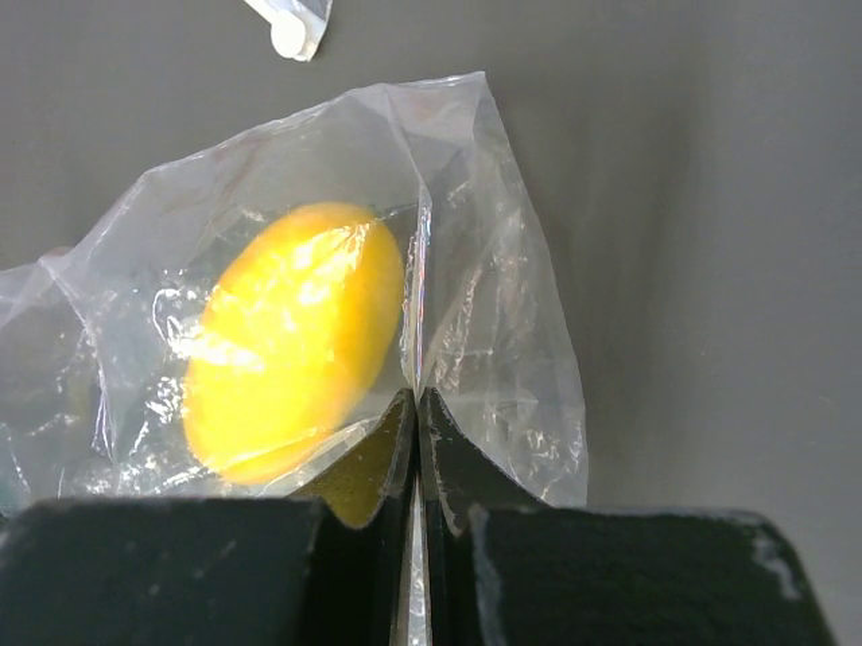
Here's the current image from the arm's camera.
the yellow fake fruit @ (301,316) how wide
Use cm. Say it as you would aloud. Six centimetres.
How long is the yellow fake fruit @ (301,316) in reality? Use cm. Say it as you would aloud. Ten centimetres.
